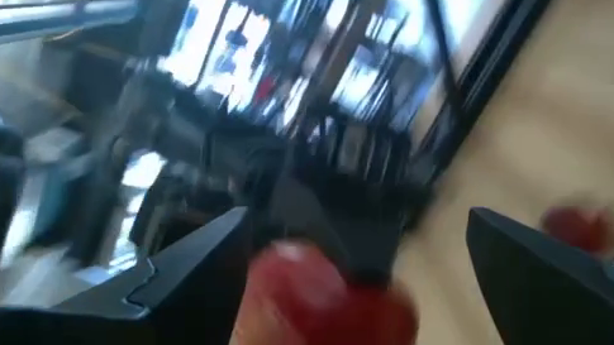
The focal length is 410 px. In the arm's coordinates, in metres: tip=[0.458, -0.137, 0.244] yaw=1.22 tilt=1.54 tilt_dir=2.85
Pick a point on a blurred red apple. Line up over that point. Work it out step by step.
Blurred red apple: pixel (320, 301)
Spot straight below the gripper: right of the picture
Gap right in the picture ≈ -0.025 m
Gap up in the picture ≈ -0.006 m
Picture right, in the arm's axes = (cos(yaw), sin(yaw)) = (cos(1.22), sin(1.22)) = (0.344, 0.939)
Picture up, in the arm's axes = (-sin(yaw), cos(yaw)) = (-0.939, 0.344)
Move = gap right × picture right + gap up × picture up = -0.025 × (0.344, 0.939) + (-0.006) × (-0.939, 0.344) = (-0.003, -0.026) m
Target = tip + move = (0.458, -0.137) + (-0.003, -0.026) = (0.455, -0.163) m
Distance to move = √((-0.003)² + (-0.026)²) = 0.026 m
Lined up before moving (within 0.02 m)? 0.026 ≥ 0.02, so no
